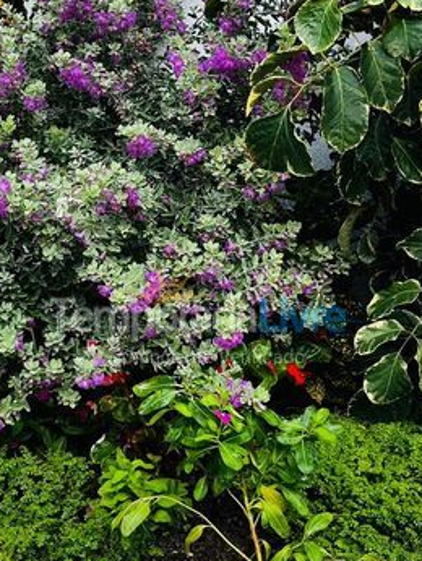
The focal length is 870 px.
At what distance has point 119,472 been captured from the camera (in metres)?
1.48

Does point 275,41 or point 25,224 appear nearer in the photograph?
point 25,224

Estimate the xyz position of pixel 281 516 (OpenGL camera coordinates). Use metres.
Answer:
(0.11, -0.36, -1.35)

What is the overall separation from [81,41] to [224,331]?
2.51ft

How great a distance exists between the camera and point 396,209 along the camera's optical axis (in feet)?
6.35

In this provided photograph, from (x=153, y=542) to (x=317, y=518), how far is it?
0.99 feet

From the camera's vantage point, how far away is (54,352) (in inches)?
65.7

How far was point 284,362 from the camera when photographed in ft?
5.89

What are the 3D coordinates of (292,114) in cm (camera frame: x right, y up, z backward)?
(15, 31, -160)

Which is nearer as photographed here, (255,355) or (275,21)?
(255,355)

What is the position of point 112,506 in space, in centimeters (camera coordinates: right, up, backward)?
(-16, -37, -145)

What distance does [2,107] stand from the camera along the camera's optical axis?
6.03ft

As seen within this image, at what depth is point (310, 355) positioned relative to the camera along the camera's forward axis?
1.83m

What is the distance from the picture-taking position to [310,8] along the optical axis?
1.36 meters

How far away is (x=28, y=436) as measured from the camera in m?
1.76

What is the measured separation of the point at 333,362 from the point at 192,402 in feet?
2.15

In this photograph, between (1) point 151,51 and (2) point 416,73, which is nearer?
(2) point 416,73

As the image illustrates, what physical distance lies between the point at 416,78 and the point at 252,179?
1.27ft

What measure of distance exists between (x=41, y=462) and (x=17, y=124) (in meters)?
0.71

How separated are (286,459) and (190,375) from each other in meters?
0.22

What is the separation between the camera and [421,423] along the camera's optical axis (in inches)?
72.2
